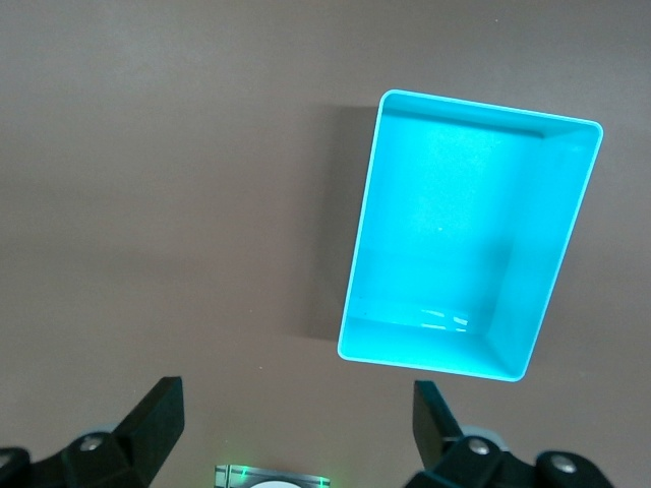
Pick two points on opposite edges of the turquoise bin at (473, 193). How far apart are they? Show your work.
Real size ≈ 25.0 cm
Edge pixels: (360, 221), (562, 256)
Apparent size = √((562 − 360)² + (256 − 221)²) = 205 px
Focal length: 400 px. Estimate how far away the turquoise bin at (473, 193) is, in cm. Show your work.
Distance = focal length × real size ÷ apparent size = 400 × 25.0 ÷ 205 = 48.8 cm
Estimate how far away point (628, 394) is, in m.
0.616
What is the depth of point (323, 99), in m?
0.506
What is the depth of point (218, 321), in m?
0.593
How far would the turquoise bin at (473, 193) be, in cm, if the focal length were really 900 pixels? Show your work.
Distance = focal length × real size ÷ apparent size = 900 × 25.0 ÷ 205 = 109.8 cm
